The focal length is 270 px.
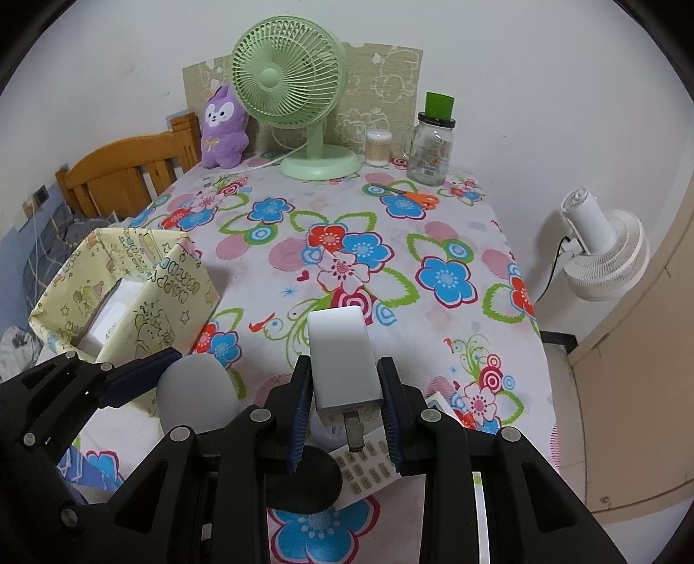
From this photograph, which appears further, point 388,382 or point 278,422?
point 388,382

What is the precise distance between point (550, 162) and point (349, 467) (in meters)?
0.769

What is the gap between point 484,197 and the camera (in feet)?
1.535

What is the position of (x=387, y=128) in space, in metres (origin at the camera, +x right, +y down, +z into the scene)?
(0.099, -0.389, 0.523)

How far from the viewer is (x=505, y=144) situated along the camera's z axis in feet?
1.578

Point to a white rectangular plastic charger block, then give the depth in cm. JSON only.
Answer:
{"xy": [342, 351], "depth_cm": 10.6}

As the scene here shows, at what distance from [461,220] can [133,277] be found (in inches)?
19.69

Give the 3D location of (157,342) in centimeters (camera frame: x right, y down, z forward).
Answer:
(-15.9, 3.8, 18.3)

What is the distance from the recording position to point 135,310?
6.19 inches

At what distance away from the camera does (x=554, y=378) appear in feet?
3.084

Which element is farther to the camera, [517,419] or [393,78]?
[393,78]

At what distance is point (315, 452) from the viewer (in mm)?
166

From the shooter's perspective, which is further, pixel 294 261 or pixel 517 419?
pixel 294 261

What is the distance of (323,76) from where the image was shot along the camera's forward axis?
29.3 cm

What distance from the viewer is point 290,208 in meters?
0.407

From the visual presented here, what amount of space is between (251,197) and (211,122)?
0.260 metres

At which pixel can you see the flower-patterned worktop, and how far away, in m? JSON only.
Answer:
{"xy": [433, 243], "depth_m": 0.358}

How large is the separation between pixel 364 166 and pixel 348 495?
22.17 inches

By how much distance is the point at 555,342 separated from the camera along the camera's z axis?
1.032m
